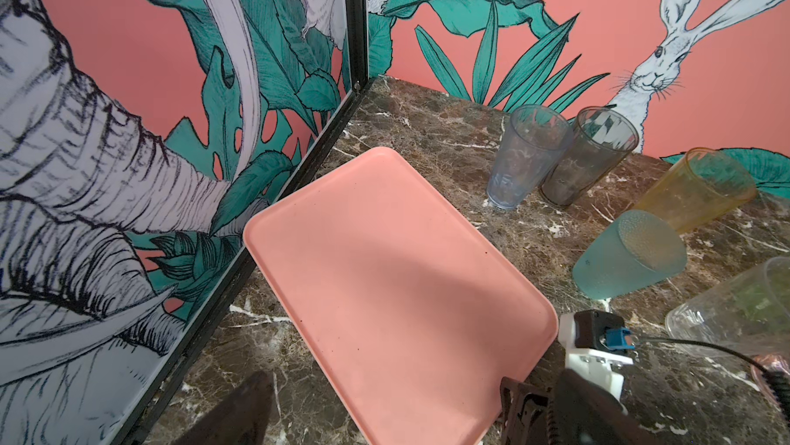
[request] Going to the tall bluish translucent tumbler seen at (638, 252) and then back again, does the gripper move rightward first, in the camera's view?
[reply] yes
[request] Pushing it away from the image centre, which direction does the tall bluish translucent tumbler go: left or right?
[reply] right
